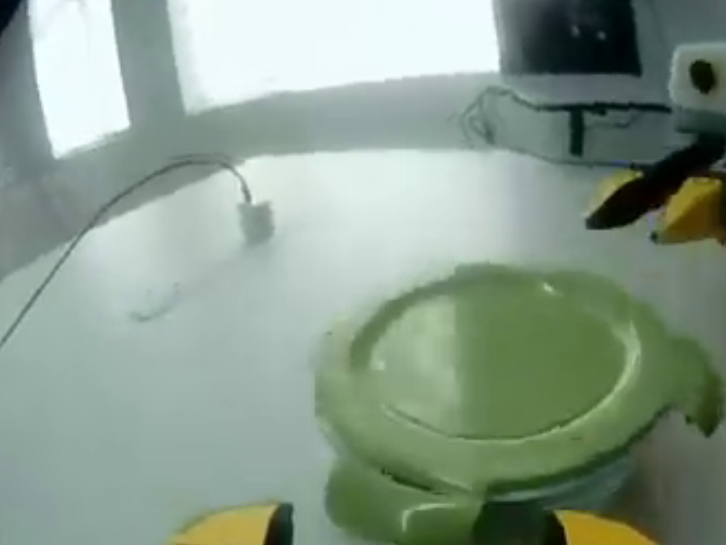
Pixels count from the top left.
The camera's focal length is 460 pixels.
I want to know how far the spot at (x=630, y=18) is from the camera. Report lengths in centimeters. about 88.3 centimeters
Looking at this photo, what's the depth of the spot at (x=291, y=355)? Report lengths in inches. about 14.3 inches
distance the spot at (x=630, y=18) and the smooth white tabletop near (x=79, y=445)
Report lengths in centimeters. about 130.6 centimeters
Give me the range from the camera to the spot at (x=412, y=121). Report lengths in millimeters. about 1614 millimeters
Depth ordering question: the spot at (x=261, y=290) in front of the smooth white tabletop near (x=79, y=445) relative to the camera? no
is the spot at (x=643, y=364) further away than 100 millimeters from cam yes
